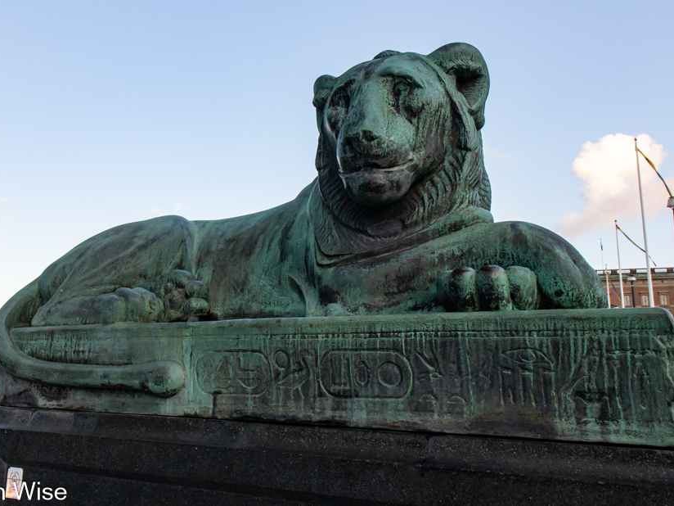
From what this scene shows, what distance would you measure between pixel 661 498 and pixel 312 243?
1.75 metres

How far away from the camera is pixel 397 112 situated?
2.58 metres

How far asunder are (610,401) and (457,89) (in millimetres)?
1607

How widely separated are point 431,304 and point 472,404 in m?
0.54

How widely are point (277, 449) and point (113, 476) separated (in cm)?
86

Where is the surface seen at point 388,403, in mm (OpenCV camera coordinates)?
(200, 579, 2176)

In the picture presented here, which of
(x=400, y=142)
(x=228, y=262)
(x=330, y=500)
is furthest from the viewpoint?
(x=228, y=262)

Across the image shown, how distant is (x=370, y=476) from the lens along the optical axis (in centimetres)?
207

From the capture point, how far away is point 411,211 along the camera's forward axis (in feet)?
8.76

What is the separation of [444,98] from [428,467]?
64.6 inches

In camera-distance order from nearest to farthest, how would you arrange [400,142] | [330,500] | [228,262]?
[330,500] < [400,142] < [228,262]

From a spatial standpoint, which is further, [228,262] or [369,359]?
[228,262]

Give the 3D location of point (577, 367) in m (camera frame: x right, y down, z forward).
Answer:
(0.82, 0.39, 1.95)

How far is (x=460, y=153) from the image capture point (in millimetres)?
2708

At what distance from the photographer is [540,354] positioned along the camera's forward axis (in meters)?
2.00

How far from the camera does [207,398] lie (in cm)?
250

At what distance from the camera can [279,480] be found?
7.24ft

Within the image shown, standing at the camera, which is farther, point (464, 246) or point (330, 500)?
point (464, 246)

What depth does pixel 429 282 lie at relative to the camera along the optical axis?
8.21 ft

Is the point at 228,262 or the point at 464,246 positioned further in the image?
the point at 228,262

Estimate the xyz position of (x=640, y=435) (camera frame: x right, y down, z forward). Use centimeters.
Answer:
(99, 59, 186)

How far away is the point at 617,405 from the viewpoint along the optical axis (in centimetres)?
190

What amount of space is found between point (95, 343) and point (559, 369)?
2.16 meters
